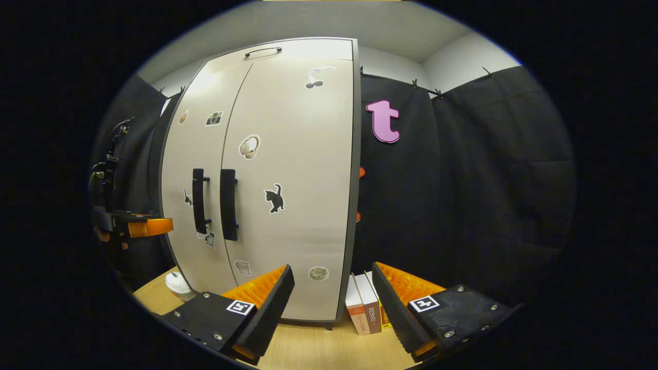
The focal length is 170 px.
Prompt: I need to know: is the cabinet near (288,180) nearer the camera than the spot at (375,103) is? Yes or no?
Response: yes

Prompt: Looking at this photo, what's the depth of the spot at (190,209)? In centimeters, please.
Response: around 32 cm

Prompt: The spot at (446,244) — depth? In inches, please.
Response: around 33 in

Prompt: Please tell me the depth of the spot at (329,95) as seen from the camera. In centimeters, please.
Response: around 35 cm

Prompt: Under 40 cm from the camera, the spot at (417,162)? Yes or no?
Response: no

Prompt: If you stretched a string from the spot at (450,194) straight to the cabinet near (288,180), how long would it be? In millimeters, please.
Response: around 1048 mm

